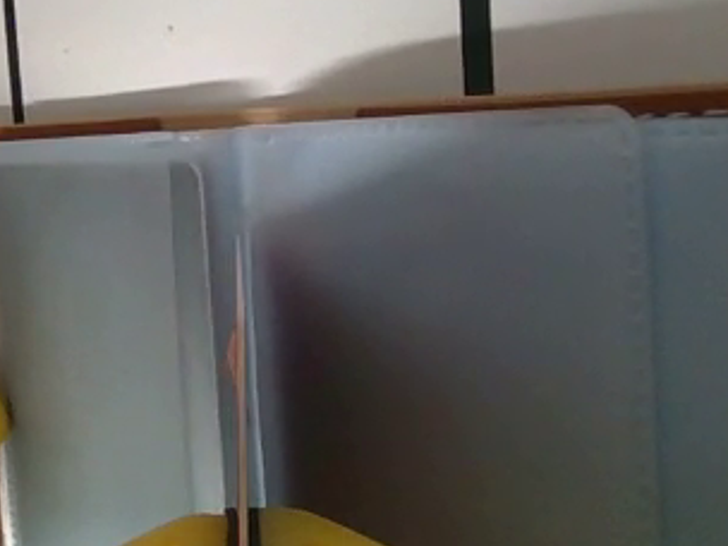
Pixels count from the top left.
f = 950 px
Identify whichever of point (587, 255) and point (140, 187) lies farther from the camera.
Point (140, 187).
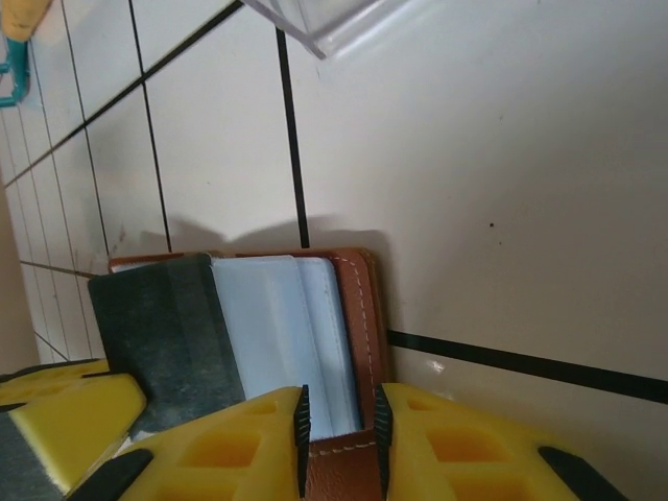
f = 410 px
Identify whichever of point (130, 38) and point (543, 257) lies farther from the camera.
Point (130, 38).
